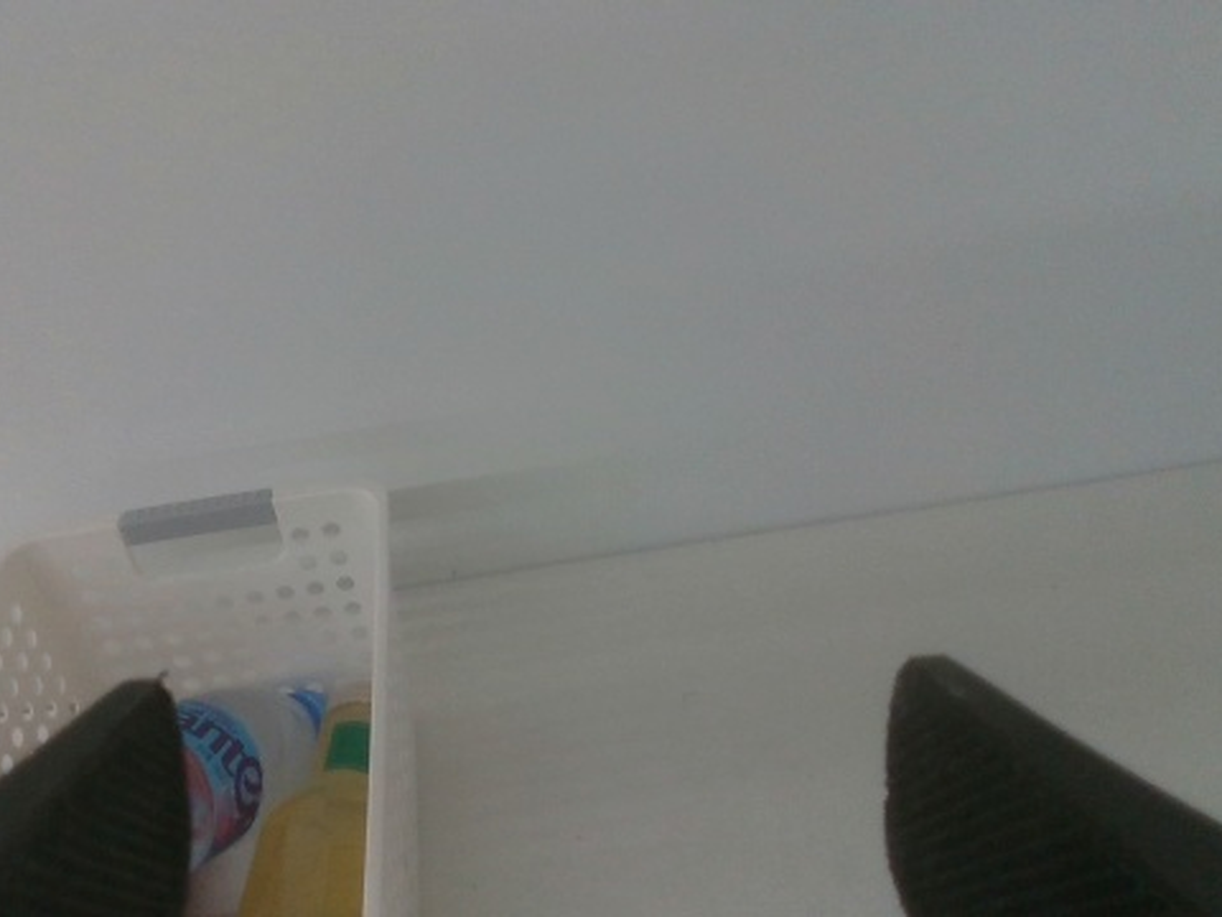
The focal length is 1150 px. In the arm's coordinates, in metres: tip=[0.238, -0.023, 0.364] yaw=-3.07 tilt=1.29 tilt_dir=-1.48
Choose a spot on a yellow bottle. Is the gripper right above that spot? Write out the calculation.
Yellow bottle: pixel (322, 829)
Spot straight below the gripper: below the picture
Gap right in the picture ≈ -0.114 m
Gap up in the picture ≈ 0.235 m
Picture right, in the arm's axes = (cos(yaw), sin(yaw)) = (cos(-3.07), sin(-3.07)) = (-0.997, -0.072)
Picture up, in the arm's axes = (-sin(yaw), cos(yaw)) = (0.072, -0.997)
Move = gap right × picture right + gap up × picture up = -0.114 × (-0.997, -0.072) + 0.235 × (0.072, -0.997) = (0.131, -0.226) m
Target = tip + move = (0.238, -0.023) + (0.131, -0.226) = (0.369, -0.249) m
Length of the move = √(0.131² + (-0.226)²) = 0.261 m
Lined up (within 0.02 m)? 0.261 ≥ 0.02, so no
